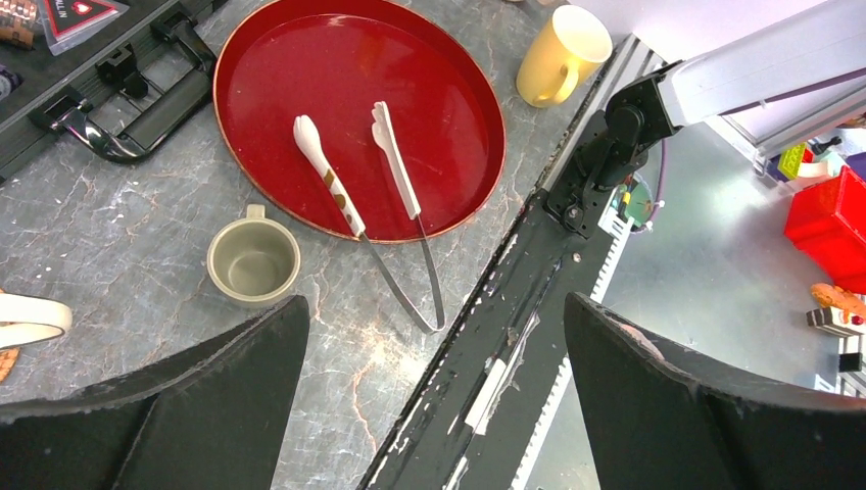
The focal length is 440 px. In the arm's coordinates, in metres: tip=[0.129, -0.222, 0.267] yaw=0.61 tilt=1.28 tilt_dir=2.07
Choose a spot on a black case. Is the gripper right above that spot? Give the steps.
Black case: pixel (74, 81)
Spot straight below the gripper: (333, 375)
Error right in the image ≈ -0.218 m
Error up in the image ≈ 0.203 m
Image right, in the arm's axes = (cos(yaw), sin(yaw)) = (cos(0.61), sin(0.61)) = (0.820, 0.573)
Image up, in the arm's axes = (-sin(yaw), cos(yaw)) = (-0.573, 0.820)
Move = error right × image right + error up × image up = -0.218 × (0.820, 0.573) + 0.203 × (-0.573, 0.820) = (-0.295, 0.042) m
Goal = tip + move = (0.129, -0.222) + (-0.295, 0.042) = (-0.166, -0.180) m
Distance to move = √((-0.295)² + 0.042²) = 0.298 m
Lined up (within 0.02 m)? 0.298 ≥ 0.02, so no
